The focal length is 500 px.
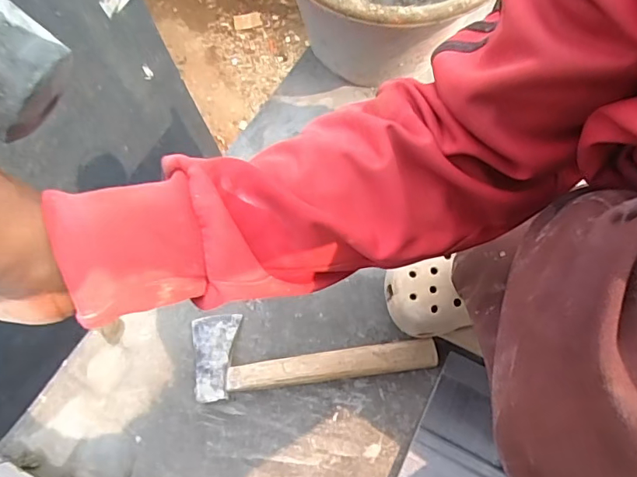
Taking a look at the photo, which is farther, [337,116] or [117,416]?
[117,416]

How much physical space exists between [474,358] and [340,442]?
0.565 ft

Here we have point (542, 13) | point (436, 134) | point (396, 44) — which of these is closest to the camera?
point (542, 13)

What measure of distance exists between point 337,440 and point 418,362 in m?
0.12

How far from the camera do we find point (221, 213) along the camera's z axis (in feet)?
0.83

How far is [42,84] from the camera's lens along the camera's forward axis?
0.24 m

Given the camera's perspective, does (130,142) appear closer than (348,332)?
No

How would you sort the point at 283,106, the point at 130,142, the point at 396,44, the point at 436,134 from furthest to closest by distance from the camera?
the point at 130,142
the point at 283,106
the point at 396,44
the point at 436,134

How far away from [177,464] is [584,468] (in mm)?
487

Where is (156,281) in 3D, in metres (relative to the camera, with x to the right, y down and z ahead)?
(-0.084, 0.022, 0.257)

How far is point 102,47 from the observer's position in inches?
68.59

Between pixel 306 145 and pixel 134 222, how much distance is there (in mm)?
105

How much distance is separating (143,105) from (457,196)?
1.93m

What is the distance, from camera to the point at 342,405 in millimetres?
546

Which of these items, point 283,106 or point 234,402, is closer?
point 234,402

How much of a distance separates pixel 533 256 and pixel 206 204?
6.40 inches

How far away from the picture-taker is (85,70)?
1754 millimetres

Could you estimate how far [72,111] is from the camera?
1794 millimetres

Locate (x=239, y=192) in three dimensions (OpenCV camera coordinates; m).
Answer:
(-0.042, -0.025, 0.266)

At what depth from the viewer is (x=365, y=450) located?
533 mm

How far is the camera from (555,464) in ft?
0.49

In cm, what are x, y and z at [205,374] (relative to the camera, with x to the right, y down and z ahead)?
(-12.3, 14.8, 54.1)

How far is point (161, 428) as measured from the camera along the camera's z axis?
546 millimetres
